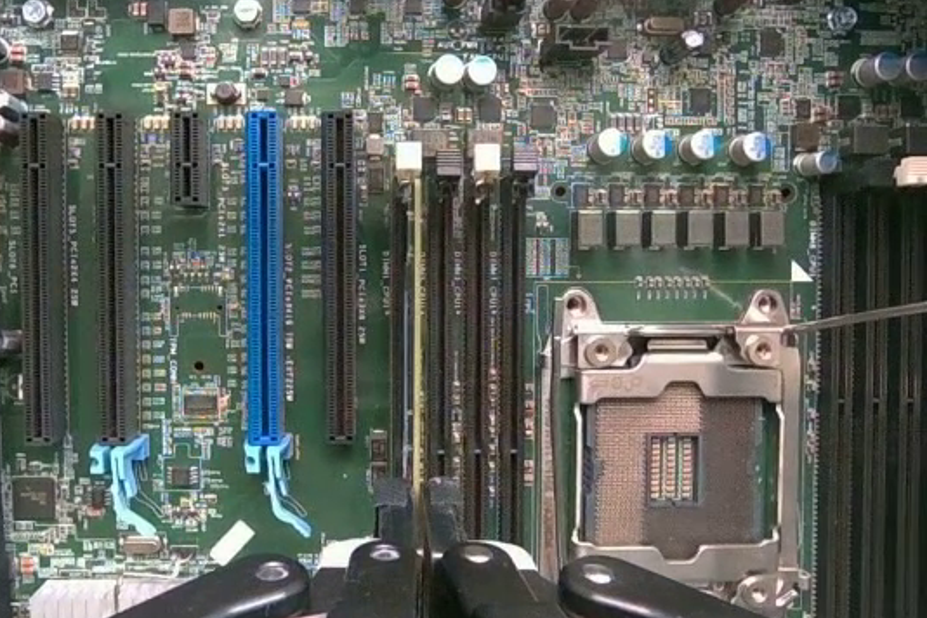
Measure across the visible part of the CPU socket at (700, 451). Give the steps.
Physical size ≈ 7.2 cm
Edge pixels: (556, 456), (799, 449)
Size in the image = sqrt((799 - 556)^2 + (456 - 449)^2) = 243 px
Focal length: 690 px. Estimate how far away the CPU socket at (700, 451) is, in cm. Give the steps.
Depth = focal length * physical size / size in the image = 690 * 7.2 / 243 = 20.4 cm
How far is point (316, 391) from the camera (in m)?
0.20
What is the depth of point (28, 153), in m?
0.18
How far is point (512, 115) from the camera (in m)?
0.20
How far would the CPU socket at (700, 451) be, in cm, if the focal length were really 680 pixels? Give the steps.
Depth = focal length * physical size / size in the image = 680 * 7.2 / 243 = 20.1 cm
